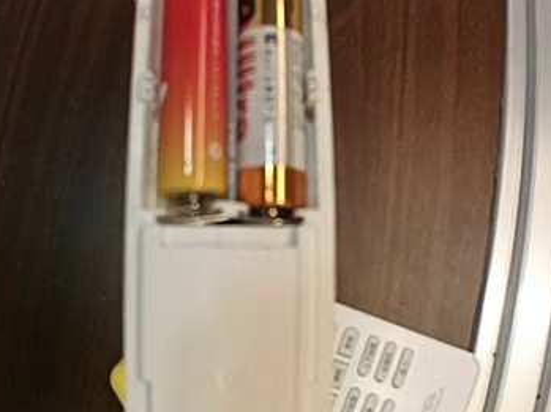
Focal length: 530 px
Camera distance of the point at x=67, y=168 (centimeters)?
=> Estimated at 23.2cm.
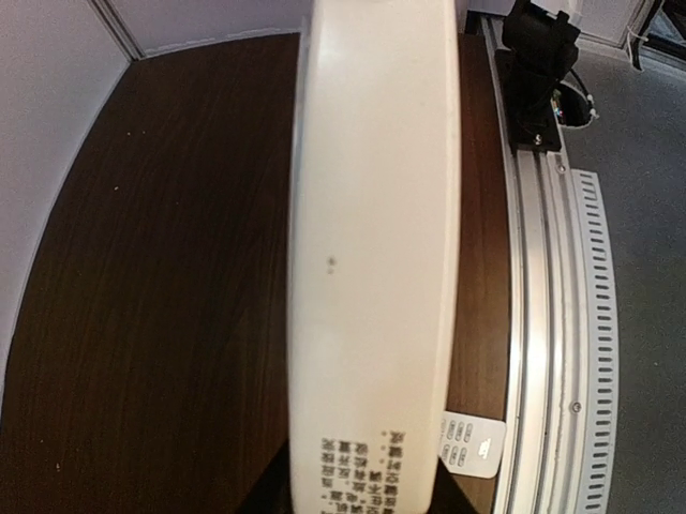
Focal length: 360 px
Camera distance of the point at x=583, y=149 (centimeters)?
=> Estimated at 38.9cm.
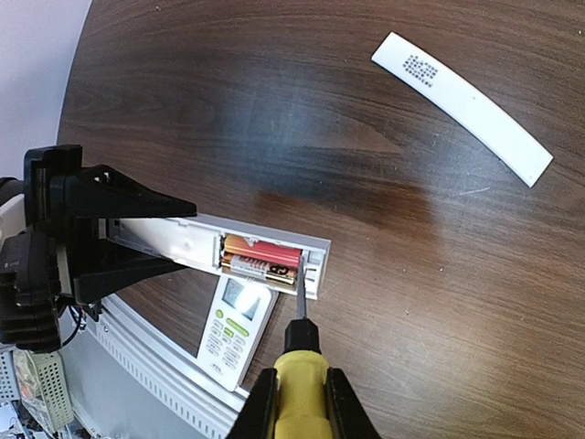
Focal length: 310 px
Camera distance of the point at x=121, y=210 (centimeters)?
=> Estimated at 15.0cm.
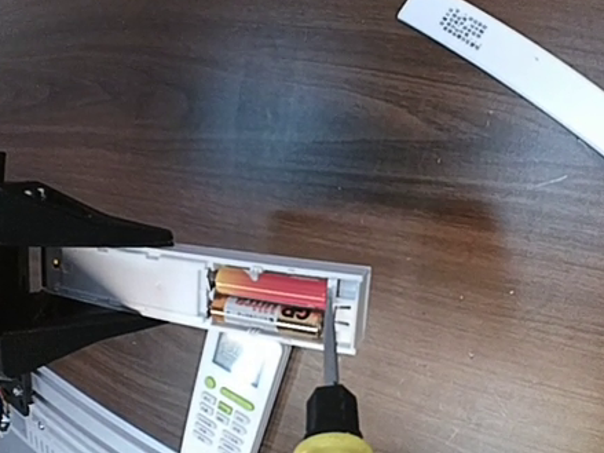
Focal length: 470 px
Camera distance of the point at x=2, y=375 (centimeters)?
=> Estimated at 14.9cm.
